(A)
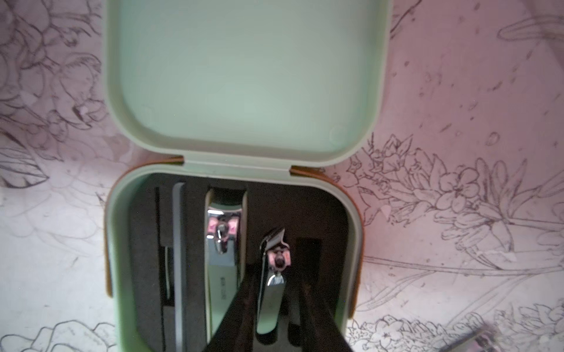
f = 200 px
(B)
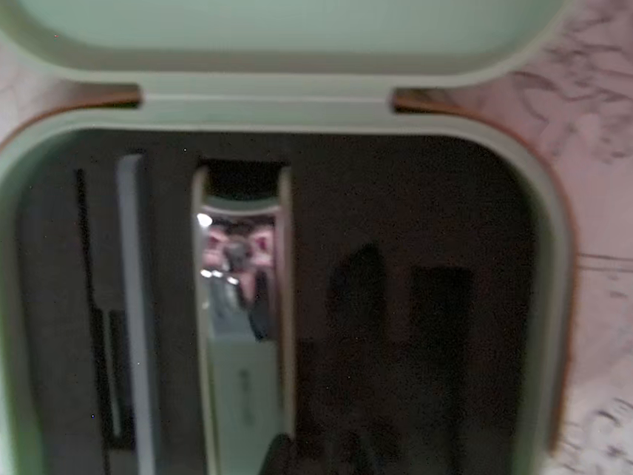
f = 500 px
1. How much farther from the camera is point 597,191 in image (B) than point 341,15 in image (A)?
21 mm.
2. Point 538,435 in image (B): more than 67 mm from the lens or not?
Yes.
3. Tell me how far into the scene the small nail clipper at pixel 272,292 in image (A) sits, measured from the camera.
Approximately 97 mm.
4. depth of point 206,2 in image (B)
Approximately 90 mm.
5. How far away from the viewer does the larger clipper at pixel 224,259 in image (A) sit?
Approximately 94 mm.
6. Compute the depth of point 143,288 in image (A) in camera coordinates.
Approximately 101 mm.
